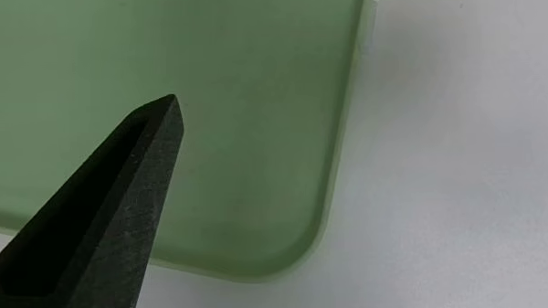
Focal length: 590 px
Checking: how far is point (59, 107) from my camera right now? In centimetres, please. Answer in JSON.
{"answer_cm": 29.0}
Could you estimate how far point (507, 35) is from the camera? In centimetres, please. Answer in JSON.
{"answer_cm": 25.8}
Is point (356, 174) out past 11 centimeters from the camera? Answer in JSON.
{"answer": true}
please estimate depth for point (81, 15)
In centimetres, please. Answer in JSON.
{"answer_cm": 28.8}
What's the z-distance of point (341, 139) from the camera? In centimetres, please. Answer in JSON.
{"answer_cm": 26.9}
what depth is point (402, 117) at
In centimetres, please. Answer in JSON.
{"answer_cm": 26.6}
